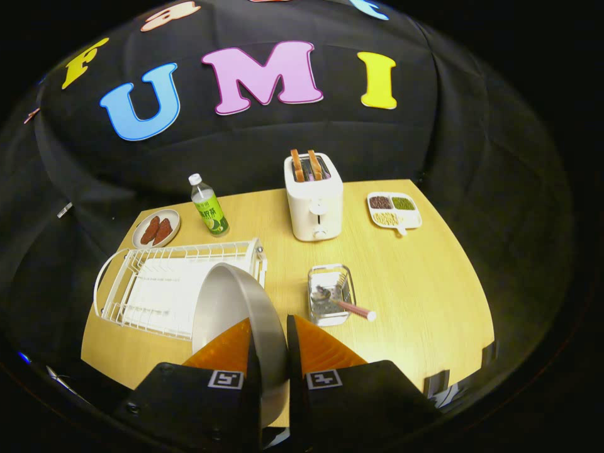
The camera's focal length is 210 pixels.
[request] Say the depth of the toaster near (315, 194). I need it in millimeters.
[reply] 389 mm
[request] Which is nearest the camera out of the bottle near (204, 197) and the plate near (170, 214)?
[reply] The bottle
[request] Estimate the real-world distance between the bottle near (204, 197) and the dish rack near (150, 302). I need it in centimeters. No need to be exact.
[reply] 33 cm
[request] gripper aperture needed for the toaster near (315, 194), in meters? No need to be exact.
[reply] 0.11 m
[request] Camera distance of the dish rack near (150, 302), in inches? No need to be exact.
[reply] 16 in
